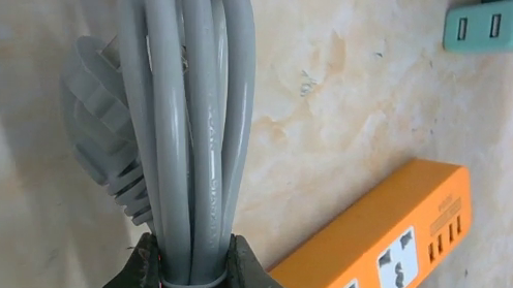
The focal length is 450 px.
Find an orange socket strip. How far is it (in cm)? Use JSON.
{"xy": [382, 250], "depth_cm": 22.1}
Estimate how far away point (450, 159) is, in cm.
30.5
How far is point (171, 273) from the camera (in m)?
0.12
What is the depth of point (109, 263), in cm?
17.0
